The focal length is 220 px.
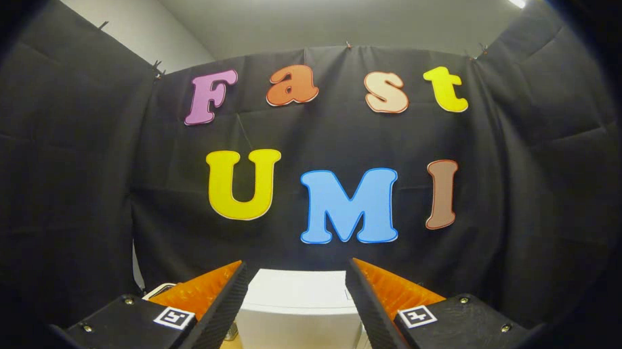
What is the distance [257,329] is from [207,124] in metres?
0.897

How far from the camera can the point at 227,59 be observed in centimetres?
95.7

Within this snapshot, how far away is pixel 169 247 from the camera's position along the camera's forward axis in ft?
2.596

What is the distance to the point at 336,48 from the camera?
917 millimetres

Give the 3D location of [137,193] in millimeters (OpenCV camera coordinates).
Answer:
(-829, 102, 824)

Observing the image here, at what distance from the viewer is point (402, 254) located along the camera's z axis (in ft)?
2.355

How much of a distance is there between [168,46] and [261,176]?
1918mm

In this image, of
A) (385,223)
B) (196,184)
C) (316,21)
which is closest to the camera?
(385,223)

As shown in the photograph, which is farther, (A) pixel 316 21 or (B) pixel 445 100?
(A) pixel 316 21

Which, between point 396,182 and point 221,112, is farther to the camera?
point 221,112

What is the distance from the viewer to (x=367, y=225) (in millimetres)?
741

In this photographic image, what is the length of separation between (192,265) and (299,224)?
52.0 cm

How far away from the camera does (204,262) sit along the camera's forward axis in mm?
776

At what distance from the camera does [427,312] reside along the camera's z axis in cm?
6.9

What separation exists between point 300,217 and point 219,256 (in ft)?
1.262

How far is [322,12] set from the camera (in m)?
1.578

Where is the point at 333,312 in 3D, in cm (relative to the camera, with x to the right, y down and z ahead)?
(5.5, 35.8, 41.1)
